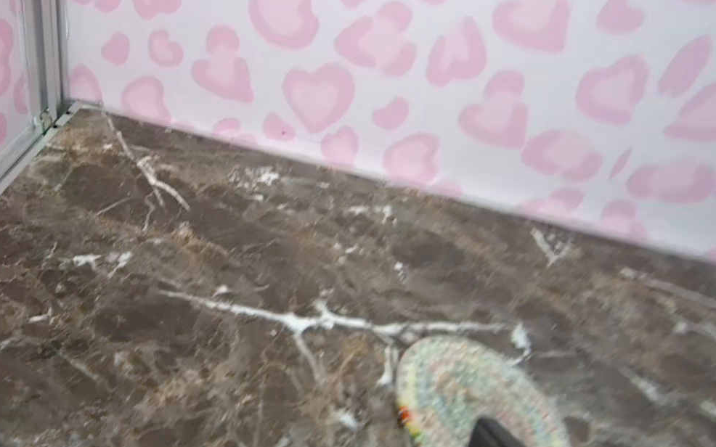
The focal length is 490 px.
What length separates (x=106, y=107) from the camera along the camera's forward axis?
1.644ft

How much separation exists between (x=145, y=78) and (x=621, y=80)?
463 mm

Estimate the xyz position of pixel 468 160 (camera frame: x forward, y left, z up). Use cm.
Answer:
(56.1, -10.9, 6.5)

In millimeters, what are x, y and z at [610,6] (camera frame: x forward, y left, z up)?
(477, -209, 179)

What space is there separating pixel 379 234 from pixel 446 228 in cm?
7.3

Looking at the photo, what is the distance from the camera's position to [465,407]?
35.0 centimetres

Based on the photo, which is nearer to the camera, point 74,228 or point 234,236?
point 74,228

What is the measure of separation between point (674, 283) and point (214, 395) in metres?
0.439

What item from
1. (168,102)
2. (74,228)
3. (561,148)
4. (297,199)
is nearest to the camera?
(74,228)

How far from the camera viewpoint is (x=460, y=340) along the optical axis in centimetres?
38.9

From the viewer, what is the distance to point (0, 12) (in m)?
0.372

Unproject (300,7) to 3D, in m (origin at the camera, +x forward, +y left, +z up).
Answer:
(0.456, 0.055, 0.195)

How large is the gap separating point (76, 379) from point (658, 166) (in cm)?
56.1

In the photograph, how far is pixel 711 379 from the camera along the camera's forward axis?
459 mm

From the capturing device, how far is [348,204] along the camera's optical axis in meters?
0.480

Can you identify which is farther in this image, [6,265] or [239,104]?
[239,104]

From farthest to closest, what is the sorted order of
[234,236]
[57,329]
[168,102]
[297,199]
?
[168,102]
[297,199]
[234,236]
[57,329]

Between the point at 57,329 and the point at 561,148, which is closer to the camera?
the point at 57,329

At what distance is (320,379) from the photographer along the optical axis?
33.3cm

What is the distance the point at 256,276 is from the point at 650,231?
445mm

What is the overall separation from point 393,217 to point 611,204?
9.81 inches

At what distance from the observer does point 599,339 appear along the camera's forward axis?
1.482 feet

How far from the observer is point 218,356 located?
1.036ft
